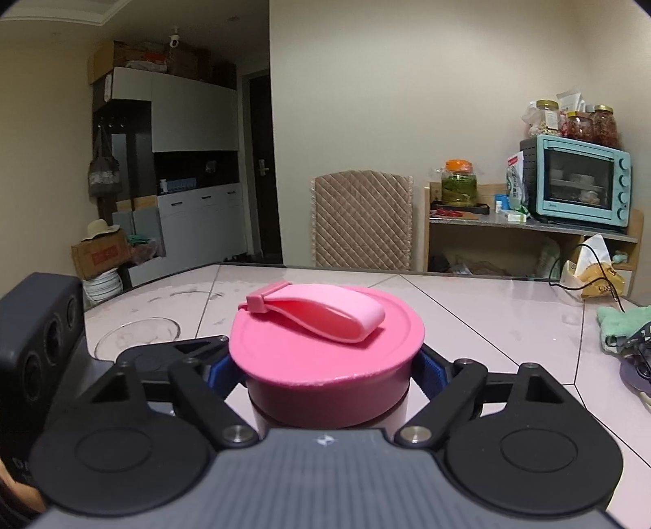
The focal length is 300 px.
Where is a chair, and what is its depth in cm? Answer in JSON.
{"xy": [362, 220], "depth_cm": 119.9}
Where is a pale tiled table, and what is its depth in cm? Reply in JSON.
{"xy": [489, 318], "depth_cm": 39.1}
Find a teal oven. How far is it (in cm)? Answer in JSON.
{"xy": [577, 182], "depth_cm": 76.8}
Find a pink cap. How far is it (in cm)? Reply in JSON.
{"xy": [326, 345], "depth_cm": 11.4}
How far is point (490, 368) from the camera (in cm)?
28.8
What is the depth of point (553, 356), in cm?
28.1
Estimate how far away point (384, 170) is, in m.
1.23
